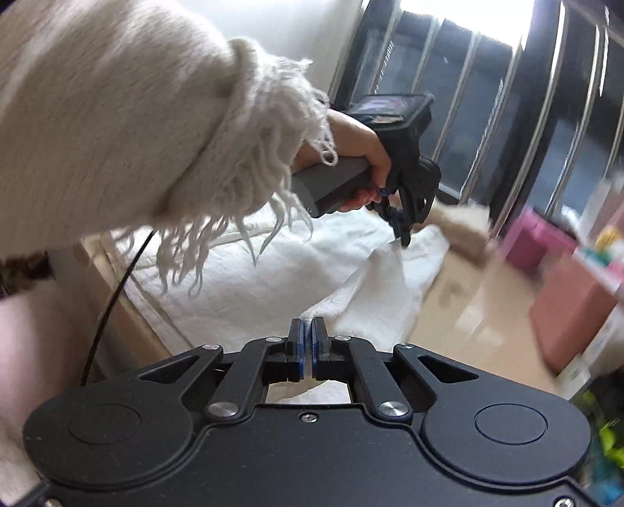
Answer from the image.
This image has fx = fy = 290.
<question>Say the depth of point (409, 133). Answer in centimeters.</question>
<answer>Roughly 25.4 cm.</answer>
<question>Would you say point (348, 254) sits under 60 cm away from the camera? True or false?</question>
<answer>true</answer>
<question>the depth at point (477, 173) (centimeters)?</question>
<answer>About 69.8 cm.</answer>
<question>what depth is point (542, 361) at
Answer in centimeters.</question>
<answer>Somewhere near 27.1 cm.</answer>
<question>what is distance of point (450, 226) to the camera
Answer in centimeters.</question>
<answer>Its depth is about 50.8 cm.</answer>
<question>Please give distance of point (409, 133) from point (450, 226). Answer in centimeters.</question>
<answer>Best guess: 31.5 cm.</answer>
